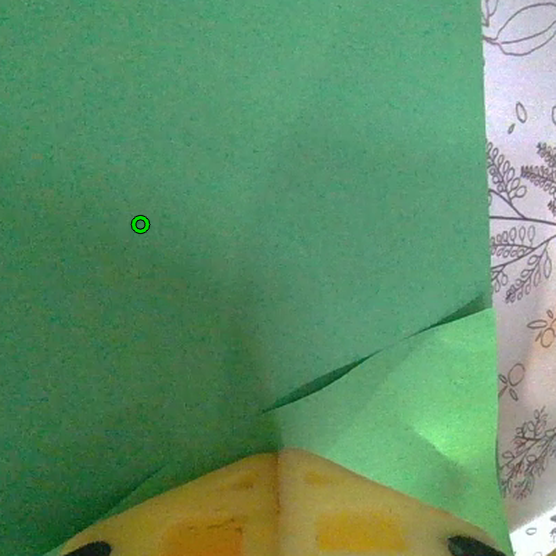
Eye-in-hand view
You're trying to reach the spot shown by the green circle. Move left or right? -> Left
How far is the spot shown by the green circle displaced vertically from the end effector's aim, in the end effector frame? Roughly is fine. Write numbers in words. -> Up: five centimetres
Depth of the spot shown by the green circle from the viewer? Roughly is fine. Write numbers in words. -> Seven centimetres
